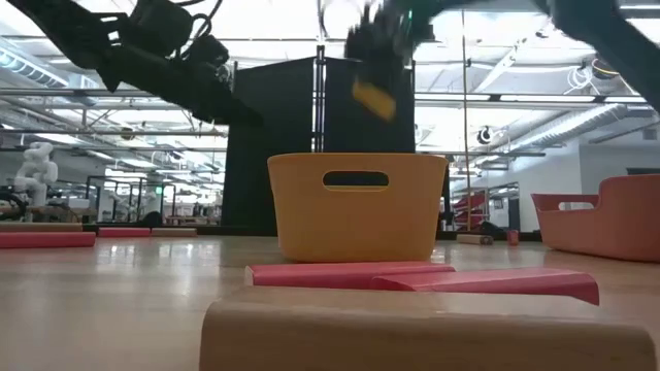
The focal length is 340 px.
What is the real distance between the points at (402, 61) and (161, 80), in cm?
37.0
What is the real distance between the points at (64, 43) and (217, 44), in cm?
18.0
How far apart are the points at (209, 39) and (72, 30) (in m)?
0.16
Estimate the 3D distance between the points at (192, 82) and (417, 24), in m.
0.41
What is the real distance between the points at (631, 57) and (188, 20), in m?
0.60
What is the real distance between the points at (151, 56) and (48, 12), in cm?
11.5
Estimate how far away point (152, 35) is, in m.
0.47
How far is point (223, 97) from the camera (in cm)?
47.5
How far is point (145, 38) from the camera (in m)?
0.47
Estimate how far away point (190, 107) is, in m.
0.41
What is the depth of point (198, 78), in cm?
41.1
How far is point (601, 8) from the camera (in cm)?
43.7
